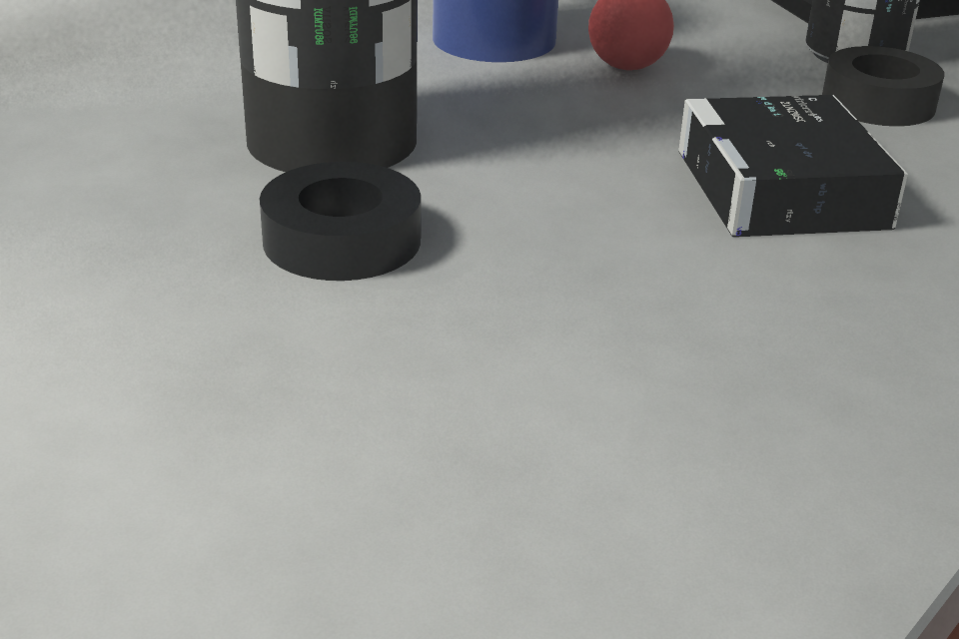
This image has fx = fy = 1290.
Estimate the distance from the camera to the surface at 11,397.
The distance from the camera to the surface at 11,397 is 40.8 centimeters.
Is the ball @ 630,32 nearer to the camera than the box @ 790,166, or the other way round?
Comparing how far the box @ 790,166 and the ball @ 630,32 are from the camera, the nearer is the box.
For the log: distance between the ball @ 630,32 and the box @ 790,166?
The vector from the ball @ 630,32 to the box @ 790,166 has a length of 15.3 centimeters.
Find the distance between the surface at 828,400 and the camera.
Looking through the camera, the surface at 828,400 is about 42.0 centimeters away.
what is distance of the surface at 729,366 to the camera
The camera's distance to the surface at 729,366 comes out to 43.5 centimeters.
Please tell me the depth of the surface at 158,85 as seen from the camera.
The camera is separated from the surface at 158,85 by 62.2 centimeters.
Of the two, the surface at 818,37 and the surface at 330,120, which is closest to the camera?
Looking at the surface at 818,37 and the surface at 330,120, the camera sits closer to the surface at 330,120.
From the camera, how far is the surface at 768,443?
The camera is separated from the surface at 768,443 by 40.0 centimeters.
